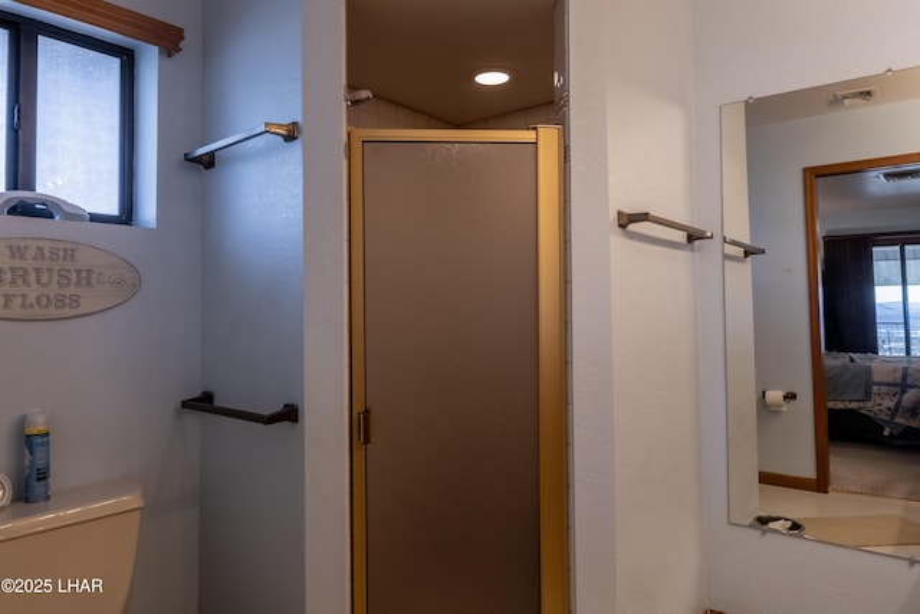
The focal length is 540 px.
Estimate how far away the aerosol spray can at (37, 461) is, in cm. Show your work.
Opposite edges: (37, 408), (37, 502)
Physical size ≈ 24.2 cm
Size in pixels = 502 - 408 = 94 px
Distance = focal length · physical size / size in pixels = 540 · 24.2 / 94 = 139.0 cm
